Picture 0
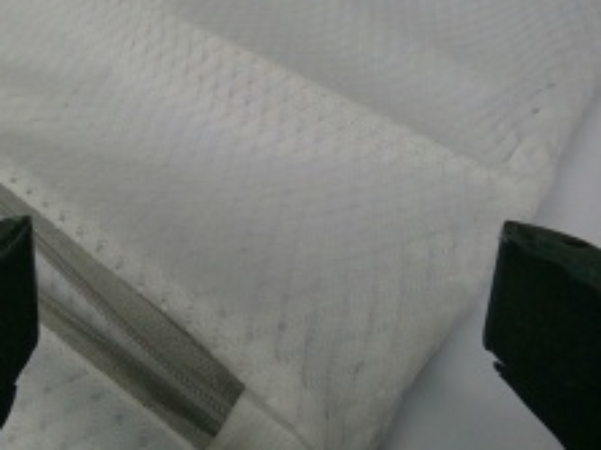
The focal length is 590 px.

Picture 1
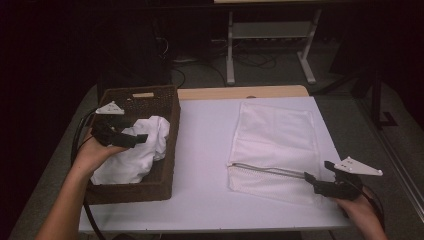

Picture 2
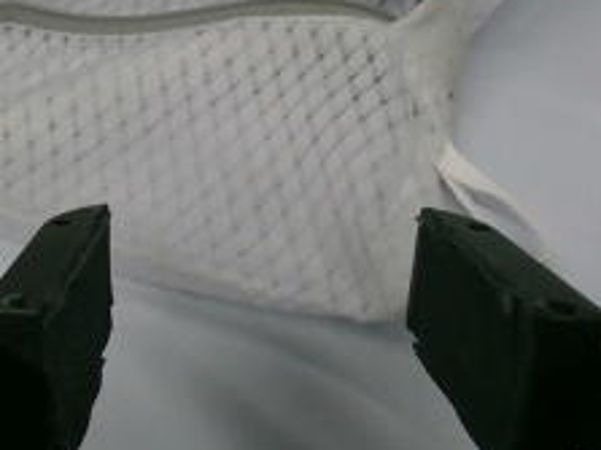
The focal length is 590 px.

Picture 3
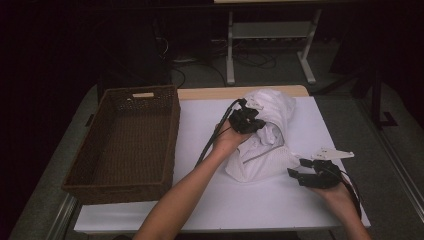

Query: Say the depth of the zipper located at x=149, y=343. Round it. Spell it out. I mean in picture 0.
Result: thirteen centimetres
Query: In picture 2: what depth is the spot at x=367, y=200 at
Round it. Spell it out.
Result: fourteen centimetres
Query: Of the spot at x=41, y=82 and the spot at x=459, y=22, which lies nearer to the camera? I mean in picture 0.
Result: the spot at x=41, y=82
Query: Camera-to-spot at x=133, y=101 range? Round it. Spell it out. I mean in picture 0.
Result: nineteen centimetres
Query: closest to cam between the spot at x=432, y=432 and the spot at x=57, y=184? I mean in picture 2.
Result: the spot at x=432, y=432
